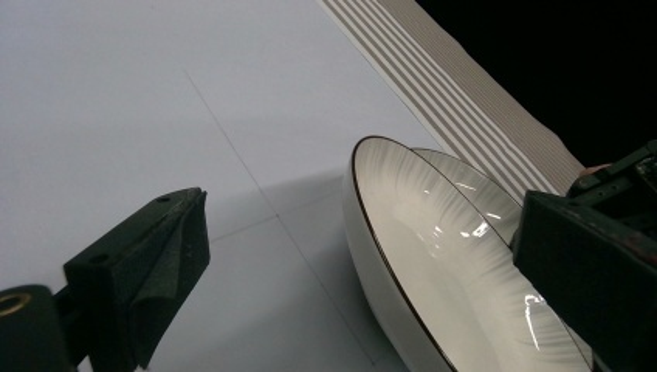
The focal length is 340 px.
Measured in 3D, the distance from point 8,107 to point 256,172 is 13.5cm.
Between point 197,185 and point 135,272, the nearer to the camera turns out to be point 135,272.
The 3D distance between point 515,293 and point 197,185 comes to 21.7cm.
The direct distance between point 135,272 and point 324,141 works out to 22.6cm.
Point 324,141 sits 28.0cm from the camera.
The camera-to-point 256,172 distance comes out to 22.8cm.
